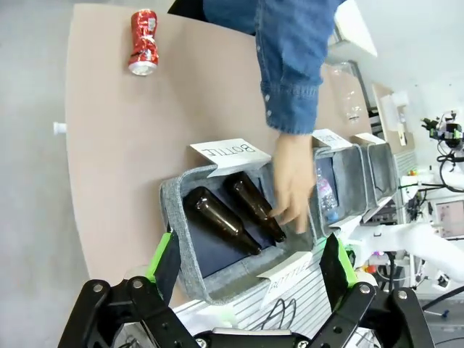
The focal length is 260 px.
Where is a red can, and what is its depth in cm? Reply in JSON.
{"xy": [143, 21], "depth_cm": 39.1}
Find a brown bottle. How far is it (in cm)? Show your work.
Location: (201, 204)
Endpoints: (215, 233), (233, 212)
Span in pixels = √((233 − 215)² + (233 − 212)²) = 28 px
Physical span ≈ 5.0 cm
Depth = focal length × physical span ÷ span in pixels = 260 × 5.0 ÷ 28 = 46.4 cm
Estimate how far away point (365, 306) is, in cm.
8.2
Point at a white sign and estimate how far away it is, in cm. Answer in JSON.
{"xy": [234, 155], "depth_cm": 47.0}
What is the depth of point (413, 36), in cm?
221.9
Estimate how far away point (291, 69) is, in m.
0.335
